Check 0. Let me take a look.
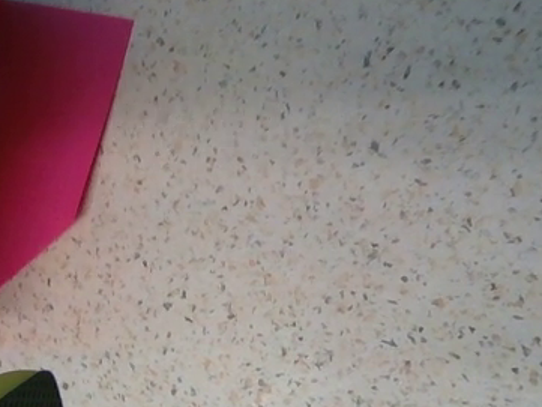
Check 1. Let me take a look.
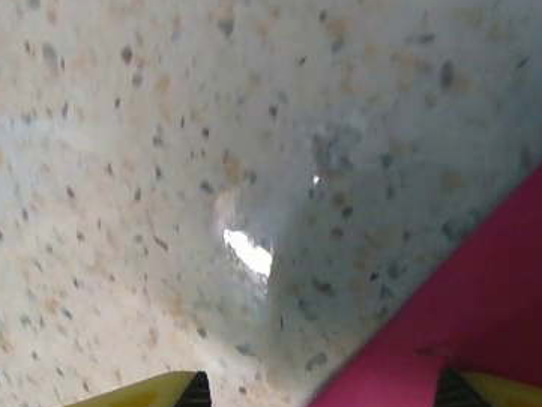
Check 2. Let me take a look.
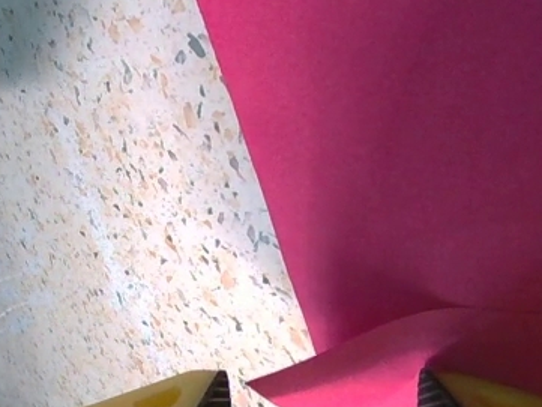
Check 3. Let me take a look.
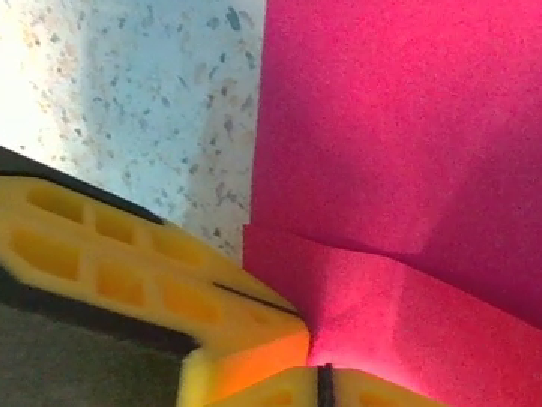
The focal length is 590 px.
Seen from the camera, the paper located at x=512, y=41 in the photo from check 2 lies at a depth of 60 millimeters.
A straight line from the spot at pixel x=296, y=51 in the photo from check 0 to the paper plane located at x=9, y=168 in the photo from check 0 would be 166 millimeters long.
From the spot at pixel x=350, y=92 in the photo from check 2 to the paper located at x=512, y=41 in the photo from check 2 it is 25 millimeters.
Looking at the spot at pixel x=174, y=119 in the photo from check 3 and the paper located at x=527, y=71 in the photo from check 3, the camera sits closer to the paper located at x=527, y=71 in the photo from check 3.
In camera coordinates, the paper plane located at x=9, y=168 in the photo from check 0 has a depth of 304 millimeters.
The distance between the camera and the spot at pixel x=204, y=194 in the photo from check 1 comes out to 102 millimeters.
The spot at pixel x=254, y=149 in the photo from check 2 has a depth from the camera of 102 millimeters.
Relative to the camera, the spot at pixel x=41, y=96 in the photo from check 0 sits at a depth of 295 millimeters.
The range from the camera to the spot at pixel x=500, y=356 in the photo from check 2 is 75 millimeters.
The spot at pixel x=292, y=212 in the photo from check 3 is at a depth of 117 millimeters.
